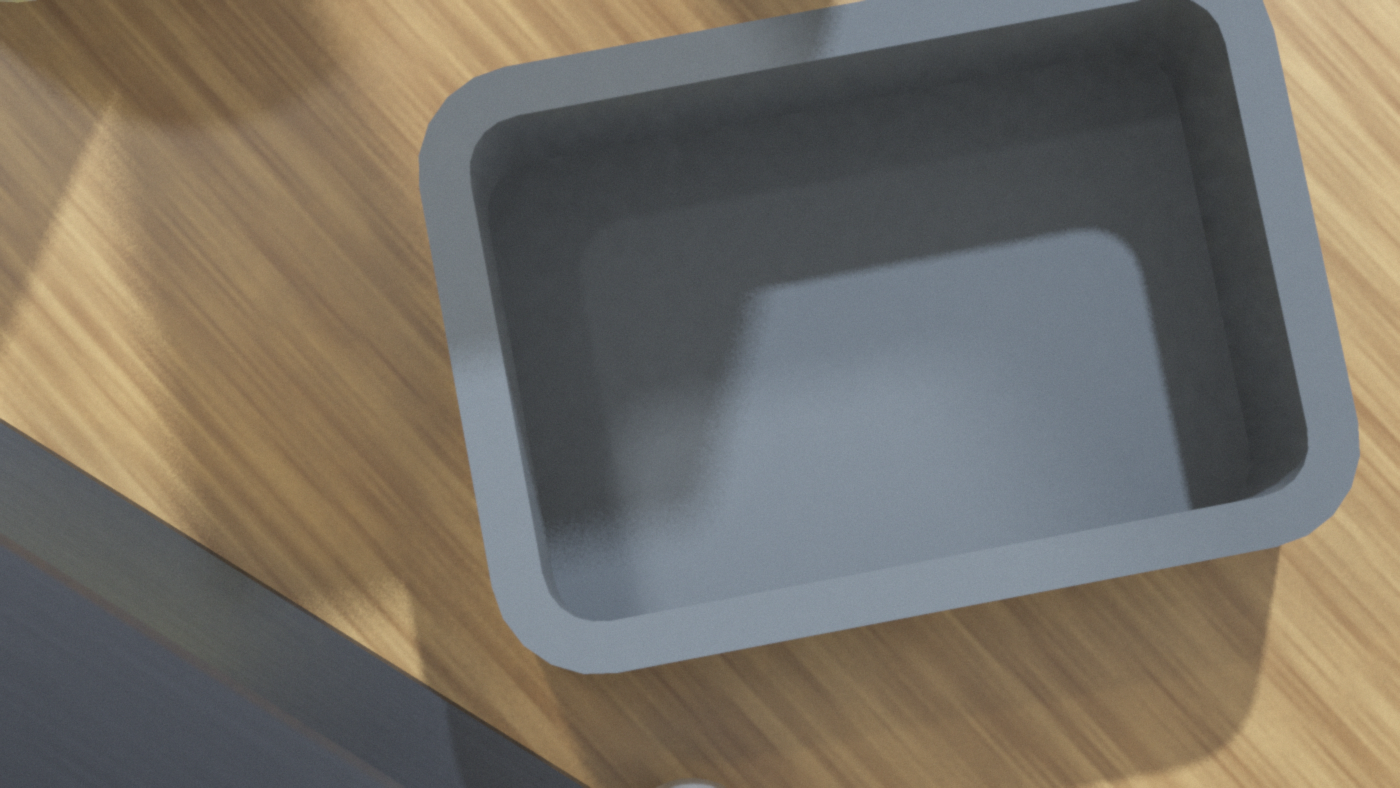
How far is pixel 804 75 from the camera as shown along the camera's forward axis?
36.0 centimetres

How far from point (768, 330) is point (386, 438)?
0.196 ft

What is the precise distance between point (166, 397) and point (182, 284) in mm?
17

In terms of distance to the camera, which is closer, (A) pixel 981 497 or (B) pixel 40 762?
(B) pixel 40 762

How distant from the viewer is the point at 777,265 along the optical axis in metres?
0.384

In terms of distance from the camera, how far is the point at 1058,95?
0.386 meters

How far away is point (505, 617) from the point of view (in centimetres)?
34.3

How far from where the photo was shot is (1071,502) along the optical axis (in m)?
0.381

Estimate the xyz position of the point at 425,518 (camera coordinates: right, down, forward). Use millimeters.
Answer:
(-41, 19, 382)

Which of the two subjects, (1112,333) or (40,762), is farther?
(1112,333)

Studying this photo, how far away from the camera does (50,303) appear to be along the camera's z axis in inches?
15.15

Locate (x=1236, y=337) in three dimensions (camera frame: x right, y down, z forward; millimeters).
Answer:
(79, -8, 377)

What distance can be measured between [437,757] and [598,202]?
0.282ft

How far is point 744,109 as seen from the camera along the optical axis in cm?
37.6

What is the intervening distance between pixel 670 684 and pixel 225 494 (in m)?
0.072

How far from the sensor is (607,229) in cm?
38.4

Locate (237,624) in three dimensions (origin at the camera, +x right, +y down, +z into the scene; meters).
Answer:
(-0.067, 0.034, 0.372)

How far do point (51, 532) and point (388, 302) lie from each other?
60mm

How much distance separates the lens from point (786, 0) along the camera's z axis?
0.390 metres

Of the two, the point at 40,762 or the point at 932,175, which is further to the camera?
the point at 932,175

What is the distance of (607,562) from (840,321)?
0.050 m
